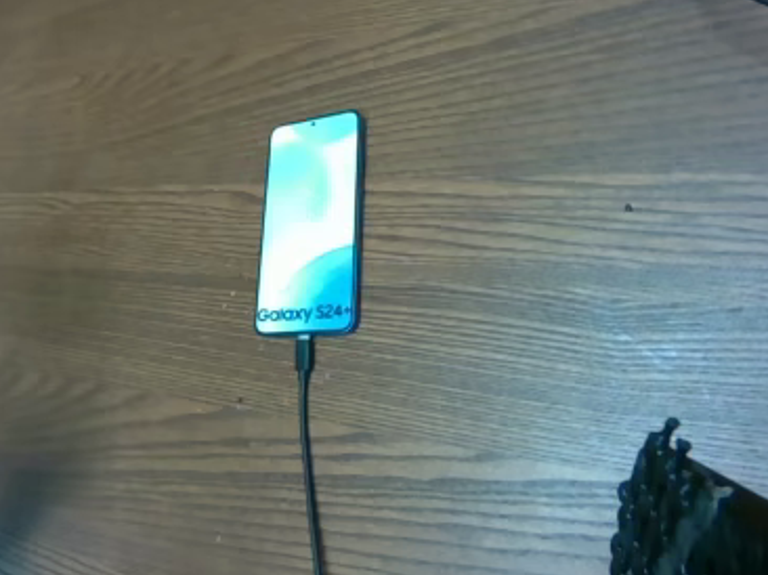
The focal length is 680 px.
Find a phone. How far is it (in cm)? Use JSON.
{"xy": [313, 177], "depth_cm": 48.3}
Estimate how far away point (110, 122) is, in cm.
62.6
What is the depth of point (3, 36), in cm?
76.7
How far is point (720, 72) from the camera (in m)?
0.38
